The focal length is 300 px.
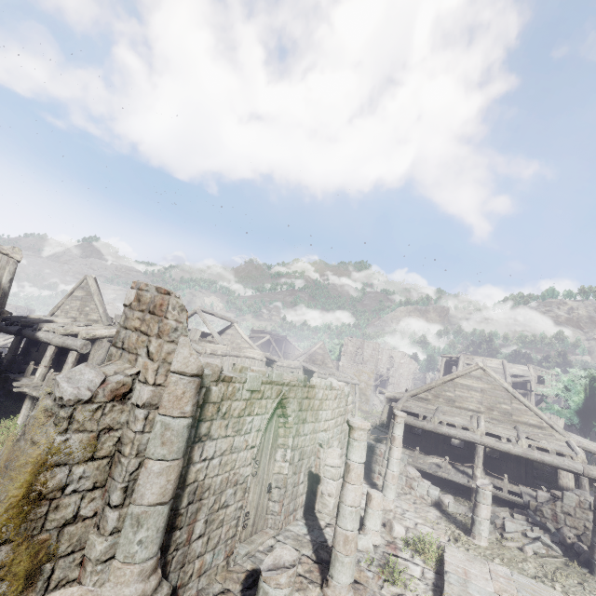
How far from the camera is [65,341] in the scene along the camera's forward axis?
1394cm

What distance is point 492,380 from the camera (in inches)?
726

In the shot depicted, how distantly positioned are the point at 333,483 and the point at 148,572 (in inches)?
323

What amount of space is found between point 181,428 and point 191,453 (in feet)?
4.86

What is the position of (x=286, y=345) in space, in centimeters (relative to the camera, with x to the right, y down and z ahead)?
(-237, 957, 6066)

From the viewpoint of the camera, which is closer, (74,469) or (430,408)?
(74,469)

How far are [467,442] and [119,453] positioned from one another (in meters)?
19.6

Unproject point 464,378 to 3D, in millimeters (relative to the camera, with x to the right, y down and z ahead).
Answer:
(10720, 5195, 19219)

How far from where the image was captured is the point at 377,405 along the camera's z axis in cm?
5234

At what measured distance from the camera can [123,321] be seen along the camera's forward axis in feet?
17.5

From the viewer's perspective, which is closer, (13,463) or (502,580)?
(13,463)

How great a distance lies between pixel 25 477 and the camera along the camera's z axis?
3650 mm

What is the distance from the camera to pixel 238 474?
7.41 metres

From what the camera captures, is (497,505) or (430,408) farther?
(430,408)

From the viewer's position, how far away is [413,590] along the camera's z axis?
7785 mm

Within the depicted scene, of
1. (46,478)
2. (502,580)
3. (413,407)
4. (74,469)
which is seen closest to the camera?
(46,478)

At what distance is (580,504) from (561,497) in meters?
0.60

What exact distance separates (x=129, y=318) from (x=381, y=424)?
24143 millimetres

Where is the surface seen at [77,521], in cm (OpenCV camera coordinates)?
(-312, 317, 422)

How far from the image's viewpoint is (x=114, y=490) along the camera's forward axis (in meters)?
4.43

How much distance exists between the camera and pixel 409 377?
6938 cm

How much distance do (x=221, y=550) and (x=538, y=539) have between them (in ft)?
39.7

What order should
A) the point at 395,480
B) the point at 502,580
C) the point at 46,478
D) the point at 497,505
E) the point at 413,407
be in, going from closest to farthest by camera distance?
the point at 46,478, the point at 502,580, the point at 395,480, the point at 497,505, the point at 413,407
